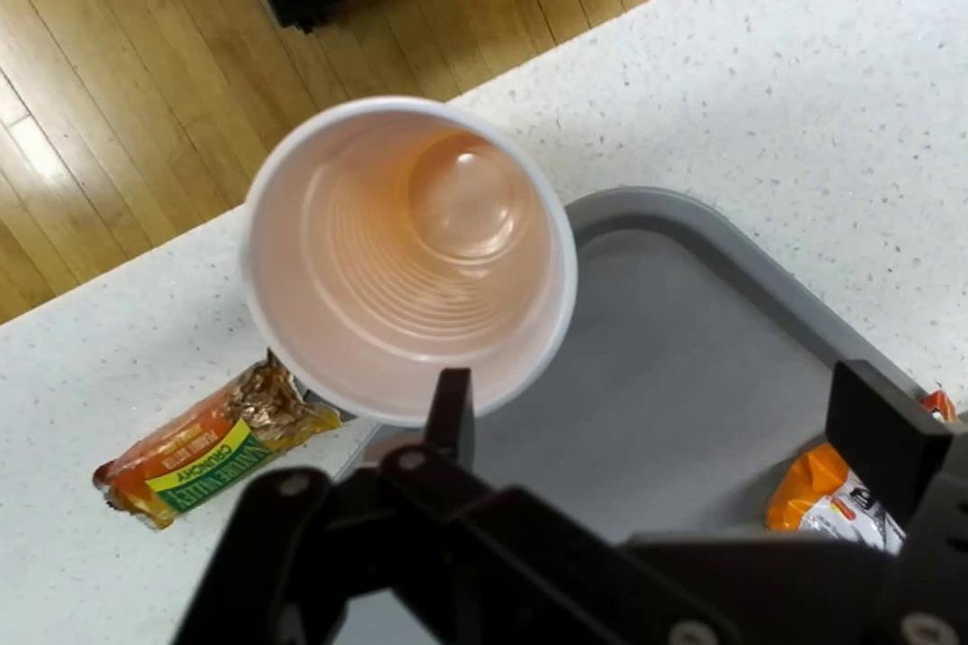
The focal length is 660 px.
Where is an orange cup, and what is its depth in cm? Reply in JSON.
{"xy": [375, 269], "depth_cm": 24.3}
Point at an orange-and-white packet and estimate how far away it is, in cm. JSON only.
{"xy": [812, 487], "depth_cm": 29.4}
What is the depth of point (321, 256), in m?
0.209
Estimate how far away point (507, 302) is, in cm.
24.1
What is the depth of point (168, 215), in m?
1.233
